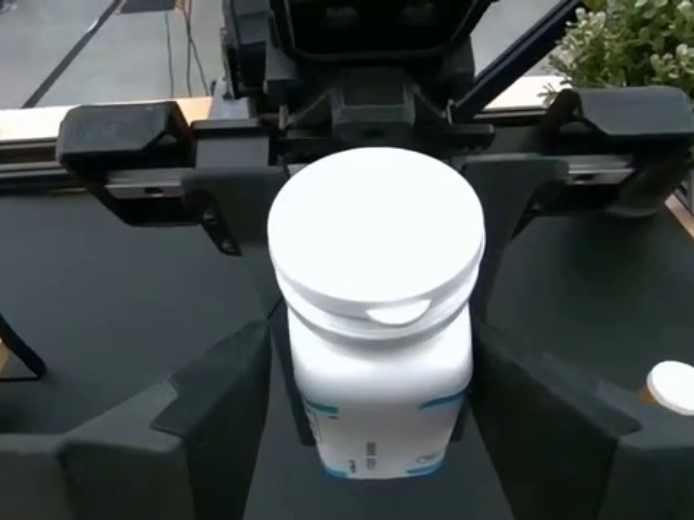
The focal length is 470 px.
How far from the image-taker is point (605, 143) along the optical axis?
14.4cm

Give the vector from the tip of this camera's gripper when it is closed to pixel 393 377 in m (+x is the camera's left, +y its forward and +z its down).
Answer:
(-0.005, -0.021, 0.002)

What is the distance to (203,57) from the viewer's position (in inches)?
108.09

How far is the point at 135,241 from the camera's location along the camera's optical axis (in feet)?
1.322

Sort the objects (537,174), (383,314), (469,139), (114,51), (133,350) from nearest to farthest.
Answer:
1. (383,314)
2. (537,174)
3. (469,139)
4. (133,350)
5. (114,51)

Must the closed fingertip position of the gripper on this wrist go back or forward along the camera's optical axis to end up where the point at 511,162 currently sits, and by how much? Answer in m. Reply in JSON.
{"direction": "forward", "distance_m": 0.021}

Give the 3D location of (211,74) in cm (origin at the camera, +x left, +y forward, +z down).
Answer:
(75.6, 257.5, -103.6)

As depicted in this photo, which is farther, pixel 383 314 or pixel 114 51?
pixel 114 51

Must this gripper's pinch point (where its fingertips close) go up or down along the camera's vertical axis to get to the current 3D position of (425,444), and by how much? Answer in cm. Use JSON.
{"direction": "down", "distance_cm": 2.3}

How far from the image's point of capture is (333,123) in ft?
0.459

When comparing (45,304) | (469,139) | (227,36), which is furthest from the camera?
(227,36)

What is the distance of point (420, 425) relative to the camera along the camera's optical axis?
0.329 ft

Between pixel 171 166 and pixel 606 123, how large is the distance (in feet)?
0.415

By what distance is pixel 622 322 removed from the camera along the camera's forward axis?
0.339 meters

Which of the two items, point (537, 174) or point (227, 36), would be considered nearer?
point (537, 174)

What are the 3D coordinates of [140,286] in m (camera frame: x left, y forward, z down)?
(0.166, 0.367, 0.022)

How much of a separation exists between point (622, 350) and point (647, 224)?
0.143 metres

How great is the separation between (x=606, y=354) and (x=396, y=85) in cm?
26.6

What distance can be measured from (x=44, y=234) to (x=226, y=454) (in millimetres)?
428

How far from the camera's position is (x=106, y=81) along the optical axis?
2.557m

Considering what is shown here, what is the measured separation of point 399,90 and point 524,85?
1.587 feet

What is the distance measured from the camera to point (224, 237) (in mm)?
169

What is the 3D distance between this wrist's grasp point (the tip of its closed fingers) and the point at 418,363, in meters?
0.024

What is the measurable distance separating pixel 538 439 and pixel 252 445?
0.051 m

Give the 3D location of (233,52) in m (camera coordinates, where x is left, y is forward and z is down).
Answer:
(0.097, 0.394, -0.177)

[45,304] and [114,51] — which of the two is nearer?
[45,304]

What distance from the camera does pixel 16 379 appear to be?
12.20 inches
